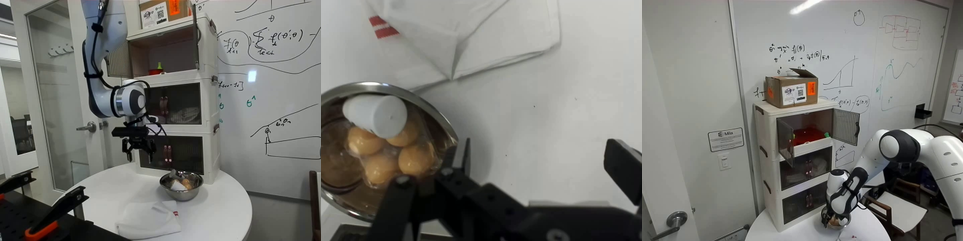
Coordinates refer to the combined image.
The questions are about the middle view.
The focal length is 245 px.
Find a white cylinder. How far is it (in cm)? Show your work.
Pixel: (389, 115)
Opposite edges: (350, 98), (404, 125)
Size in the image = sqrt((404 - 350)^2 + (125 - 98)^2) = 60 px
True size: about 6.4 cm
Depth = focal length * true size / size in the image = 245 * 6.4 / 60 = 26.1 cm
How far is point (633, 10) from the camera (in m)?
0.300
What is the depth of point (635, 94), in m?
0.345
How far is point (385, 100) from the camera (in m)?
0.255
